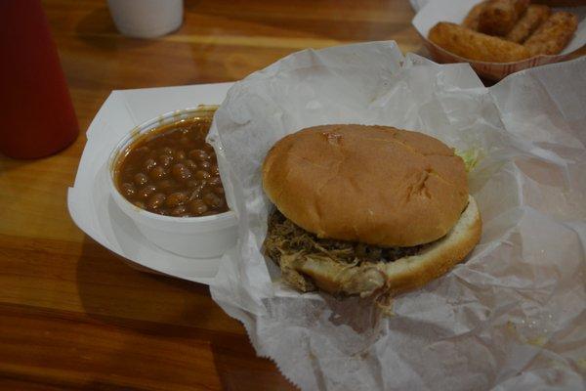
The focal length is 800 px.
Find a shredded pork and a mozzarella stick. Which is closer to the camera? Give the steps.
Shredded pork: pixel (326, 258), depth ≈ 40.4 cm
Mozzarella stick: pixel (476, 44), depth ≈ 59.5 cm
Compare the depths: 40.4 < 59.5
Closer: shredded pork
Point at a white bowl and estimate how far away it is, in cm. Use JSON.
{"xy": [169, 226], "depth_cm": 43.4}
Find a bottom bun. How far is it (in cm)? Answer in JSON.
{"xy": [387, 272], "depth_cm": 39.9}
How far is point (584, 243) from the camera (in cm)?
40.7
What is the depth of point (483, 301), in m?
0.413
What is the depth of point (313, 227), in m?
0.401
